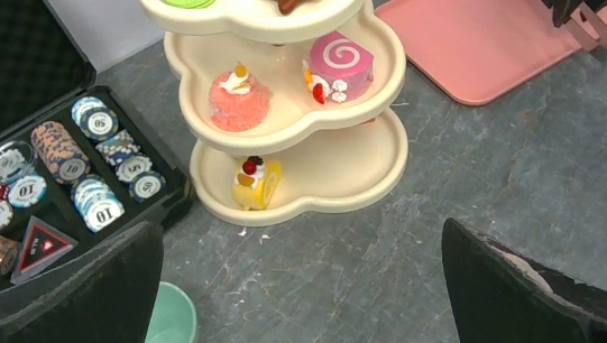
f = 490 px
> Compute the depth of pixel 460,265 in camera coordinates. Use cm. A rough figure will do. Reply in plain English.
Pixel 460,265 appears at a camera distance of 13 centimetres.
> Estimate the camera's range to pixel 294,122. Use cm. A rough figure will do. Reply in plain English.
From where the picture was taken, pixel 294,122 is about 43 centimetres away.
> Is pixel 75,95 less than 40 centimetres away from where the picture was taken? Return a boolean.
False
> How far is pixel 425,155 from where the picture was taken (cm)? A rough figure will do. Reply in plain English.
Pixel 425,155 has a depth from the camera of 55 centimetres.
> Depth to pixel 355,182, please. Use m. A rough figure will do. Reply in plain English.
The distance from the camera to pixel 355,182 is 0.53 metres.
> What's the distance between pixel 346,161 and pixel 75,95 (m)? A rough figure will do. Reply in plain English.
A string stretched from pixel 346,161 to pixel 75,95 would measure 0.34 metres.
